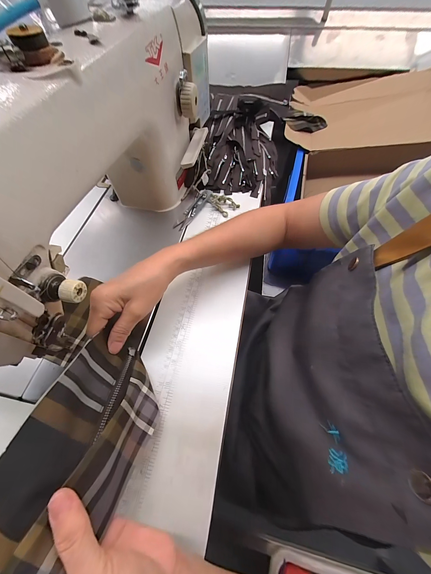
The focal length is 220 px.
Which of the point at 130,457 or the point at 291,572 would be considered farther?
the point at 291,572

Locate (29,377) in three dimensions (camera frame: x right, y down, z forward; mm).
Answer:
(-234, 114, 274)

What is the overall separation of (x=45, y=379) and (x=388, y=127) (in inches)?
42.02

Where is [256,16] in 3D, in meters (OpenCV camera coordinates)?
(0.134, -0.893, 0.719)

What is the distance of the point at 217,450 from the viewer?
0.236 metres

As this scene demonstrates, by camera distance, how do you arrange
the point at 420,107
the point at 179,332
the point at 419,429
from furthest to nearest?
1. the point at 420,107
2. the point at 179,332
3. the point at 419,429

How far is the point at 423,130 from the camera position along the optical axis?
2.343 ft

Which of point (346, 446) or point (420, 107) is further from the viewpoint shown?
point (420, 107)

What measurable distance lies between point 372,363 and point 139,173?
380 millimetres

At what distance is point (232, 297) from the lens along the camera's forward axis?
32.1cm

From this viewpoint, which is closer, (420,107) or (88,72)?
(88,72)

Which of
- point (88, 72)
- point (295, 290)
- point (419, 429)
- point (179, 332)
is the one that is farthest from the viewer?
point (295, 290)

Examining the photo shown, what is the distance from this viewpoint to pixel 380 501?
146 mm

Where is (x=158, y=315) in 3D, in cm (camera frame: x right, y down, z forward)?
(-8.0, 4.0, 30.4)

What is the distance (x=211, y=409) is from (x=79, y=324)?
0.687 ft

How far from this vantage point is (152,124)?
0.294 meters

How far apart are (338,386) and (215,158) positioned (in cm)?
43.6

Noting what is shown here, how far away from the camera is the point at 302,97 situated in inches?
27.43

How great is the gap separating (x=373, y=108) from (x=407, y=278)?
0.755 m

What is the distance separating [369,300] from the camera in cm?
17.8

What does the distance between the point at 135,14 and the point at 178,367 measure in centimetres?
40.7

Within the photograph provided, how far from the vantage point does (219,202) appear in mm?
409

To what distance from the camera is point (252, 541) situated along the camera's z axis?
60.9 centimetres
